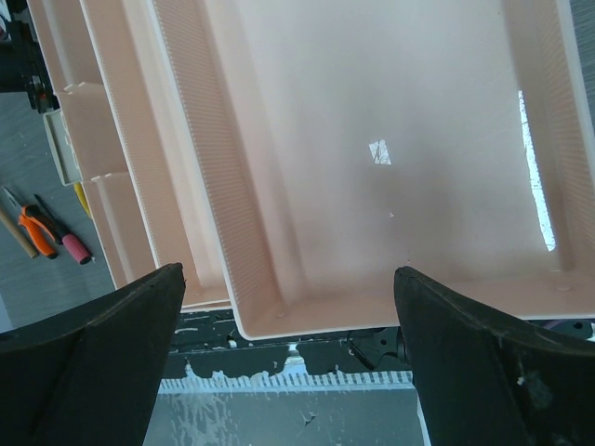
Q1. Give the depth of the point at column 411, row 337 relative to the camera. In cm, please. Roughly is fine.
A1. 13 cm

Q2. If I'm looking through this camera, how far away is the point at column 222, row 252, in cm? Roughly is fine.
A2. 19 cm

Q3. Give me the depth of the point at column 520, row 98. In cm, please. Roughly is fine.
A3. 16 cm

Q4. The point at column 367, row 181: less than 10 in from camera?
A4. yes

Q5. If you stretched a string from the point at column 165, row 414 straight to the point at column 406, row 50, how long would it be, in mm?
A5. 643 mm

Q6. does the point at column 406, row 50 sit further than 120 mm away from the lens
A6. yes

